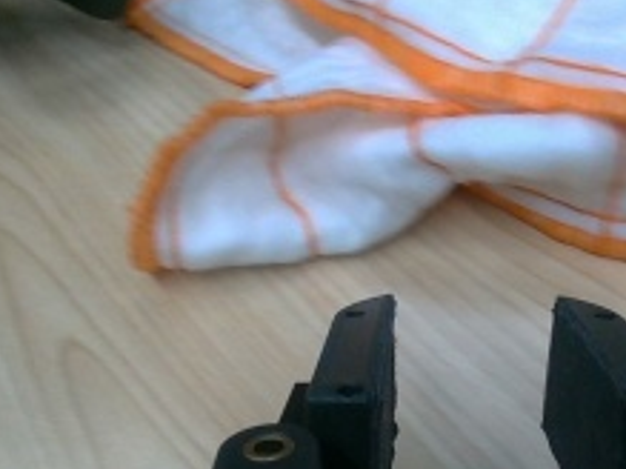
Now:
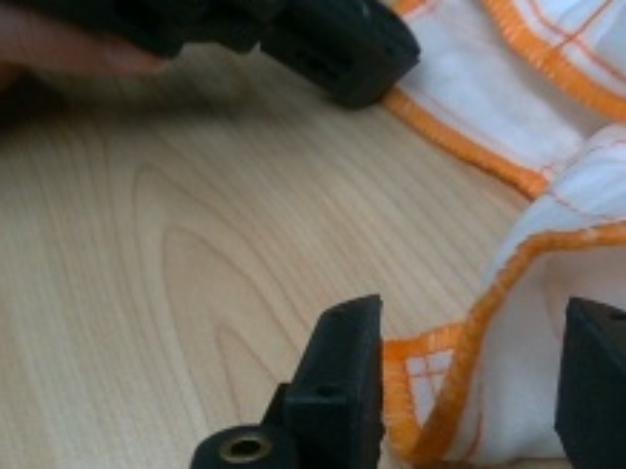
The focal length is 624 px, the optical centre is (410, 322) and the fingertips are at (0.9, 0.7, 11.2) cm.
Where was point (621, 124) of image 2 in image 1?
[346, 34]
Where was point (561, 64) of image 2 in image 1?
out of view
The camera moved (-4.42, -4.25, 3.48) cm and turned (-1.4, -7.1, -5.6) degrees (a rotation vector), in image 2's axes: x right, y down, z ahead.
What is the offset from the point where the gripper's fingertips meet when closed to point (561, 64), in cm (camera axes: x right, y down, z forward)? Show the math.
In image 1: out of view, so can't triangulate
Estimated depth ≈ 16.2 cm
Right of the camera = (x - centre x) × depth / focal length = (561 - 410) × 16.2 / 624 = 3.9 cm
Down from the camera = (y - centre y) × depth / focal length = (64 - 322) × 16.2 / 624 = -6.7 cm
Offset = (right, down, depth) - fingertips = (3.9, -6.7, 16.2) - (0.9, 0.7, 11.2) = (3.0, -7.4, 5.0) cm
Is that point where the fingertips would close? no
